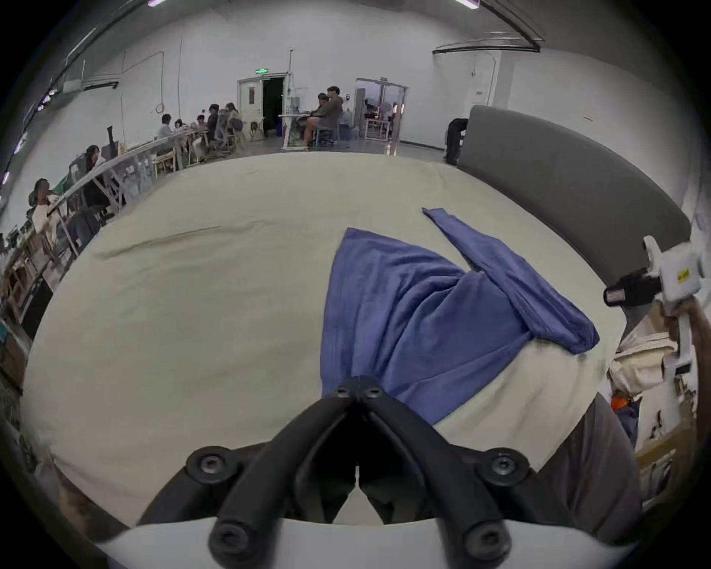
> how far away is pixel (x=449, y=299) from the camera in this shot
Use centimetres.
The camera is 28.4 centimetres from pixel (x=449, y=299).
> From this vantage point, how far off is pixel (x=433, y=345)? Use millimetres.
Close to 239 millimetres.
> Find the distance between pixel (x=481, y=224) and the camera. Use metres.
I'd say 0.539 metres.
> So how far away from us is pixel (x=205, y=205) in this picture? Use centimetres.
48.0 centimetres or so.
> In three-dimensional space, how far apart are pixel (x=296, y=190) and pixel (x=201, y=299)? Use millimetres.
Roughly 433 millimetres in a straight line.
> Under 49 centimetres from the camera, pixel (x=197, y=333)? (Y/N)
Y
